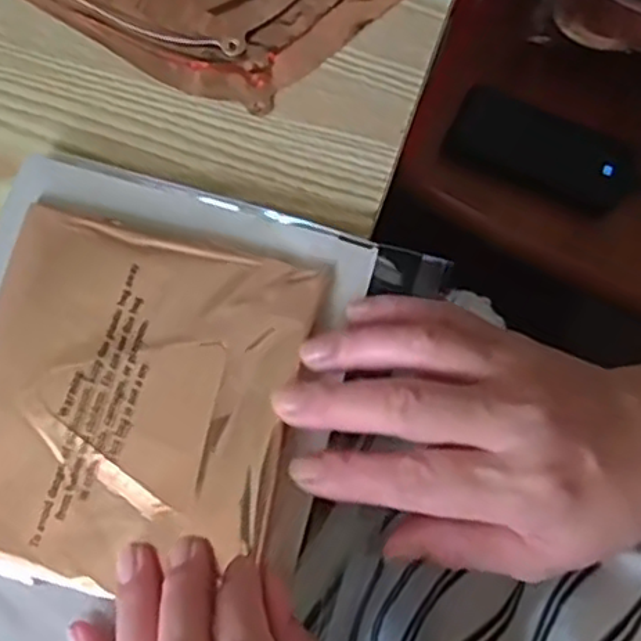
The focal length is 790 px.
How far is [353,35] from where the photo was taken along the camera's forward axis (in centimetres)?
39.1

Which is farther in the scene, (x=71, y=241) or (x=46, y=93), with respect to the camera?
(x=46, y=93)

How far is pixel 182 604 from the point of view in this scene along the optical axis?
10.51 inches

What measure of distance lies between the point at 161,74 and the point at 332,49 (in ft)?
0.289

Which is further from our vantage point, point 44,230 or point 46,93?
point 46,93

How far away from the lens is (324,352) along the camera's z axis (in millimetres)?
309

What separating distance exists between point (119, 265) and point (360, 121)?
0.440 ft

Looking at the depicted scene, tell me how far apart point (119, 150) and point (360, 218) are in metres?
0.118

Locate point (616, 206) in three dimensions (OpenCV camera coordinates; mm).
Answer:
(263, -106, 736)

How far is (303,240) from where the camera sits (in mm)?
340

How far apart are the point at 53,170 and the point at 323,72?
139mm

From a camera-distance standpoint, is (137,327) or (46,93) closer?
(137,327)

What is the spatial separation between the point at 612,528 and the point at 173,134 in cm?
24.2

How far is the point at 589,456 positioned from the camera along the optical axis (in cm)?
28.8

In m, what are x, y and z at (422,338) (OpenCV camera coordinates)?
(0.036, 0.005, 0.295)

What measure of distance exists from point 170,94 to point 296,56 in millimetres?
68

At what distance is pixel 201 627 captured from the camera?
0.860 ft

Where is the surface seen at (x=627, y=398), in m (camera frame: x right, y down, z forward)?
(0.110, 0.026, 0.308)

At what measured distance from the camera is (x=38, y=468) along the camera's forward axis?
308mm

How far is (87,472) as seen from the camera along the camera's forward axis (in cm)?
30.7

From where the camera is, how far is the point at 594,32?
29.12 inches
